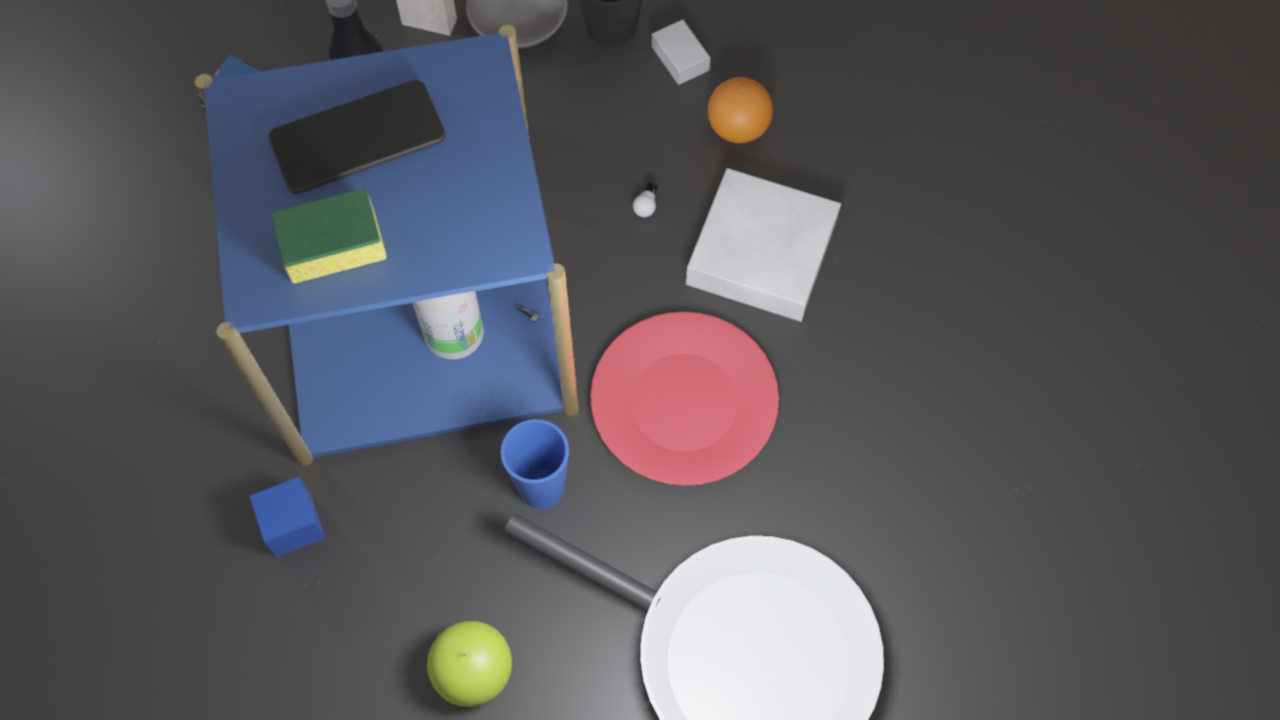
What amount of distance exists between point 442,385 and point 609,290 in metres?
0.221

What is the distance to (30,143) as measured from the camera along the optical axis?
1.681 m

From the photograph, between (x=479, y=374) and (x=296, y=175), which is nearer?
(x=296, y=175)

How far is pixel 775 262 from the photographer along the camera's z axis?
156.9 cm

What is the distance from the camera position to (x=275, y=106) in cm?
131.8

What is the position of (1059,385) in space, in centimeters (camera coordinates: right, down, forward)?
(46.7, 2.8, 155.3)

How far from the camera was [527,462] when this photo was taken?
4.861 ft

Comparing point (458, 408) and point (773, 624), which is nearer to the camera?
point (773, 624)

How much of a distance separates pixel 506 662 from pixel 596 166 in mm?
613

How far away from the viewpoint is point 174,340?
1573 mm

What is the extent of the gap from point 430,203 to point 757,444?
45.6 cm

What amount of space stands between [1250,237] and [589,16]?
2.704 ft

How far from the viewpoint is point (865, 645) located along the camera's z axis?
4.608 feet

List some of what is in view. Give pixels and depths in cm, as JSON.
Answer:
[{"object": "pan", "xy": [745, 631], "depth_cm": 143.4}, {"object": "cup", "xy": [536, 461], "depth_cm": 148.9}]

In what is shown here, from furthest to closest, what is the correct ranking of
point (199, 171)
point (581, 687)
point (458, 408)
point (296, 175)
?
point (199, 171), point (458, 408), point (581, 687), point (296, 175)

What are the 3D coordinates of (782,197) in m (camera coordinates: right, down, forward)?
(0.164, -0.187, 1.604)

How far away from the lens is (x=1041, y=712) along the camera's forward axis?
1405mm

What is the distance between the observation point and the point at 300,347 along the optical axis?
1.560 m
